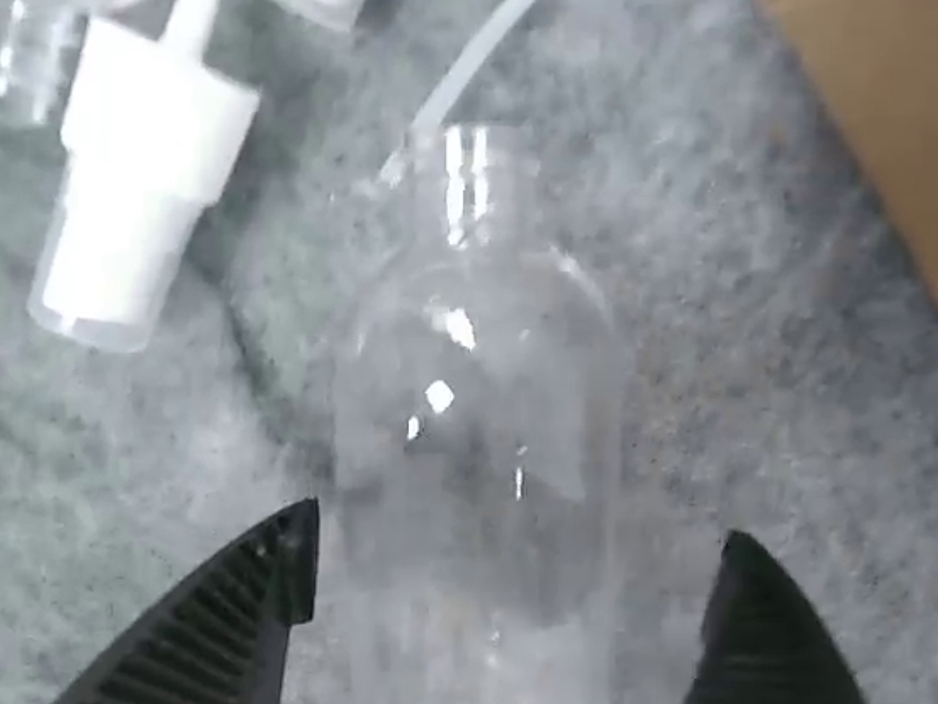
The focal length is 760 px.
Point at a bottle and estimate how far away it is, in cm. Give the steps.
Location: (475, 394)
Endpoints: (336, 469), (618, 469)
Apparent size = 618 − 336 = 282 px
Real size ≈ 5.1 cm
Depth = focal length × real size ÷ apparent size = 760 × 5.1 ÷ 282 = 13.7 cm
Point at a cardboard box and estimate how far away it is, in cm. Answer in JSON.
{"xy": [867, 51], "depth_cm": 10.9}
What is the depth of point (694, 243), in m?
0.125
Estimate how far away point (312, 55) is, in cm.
11.5
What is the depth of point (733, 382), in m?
0.132
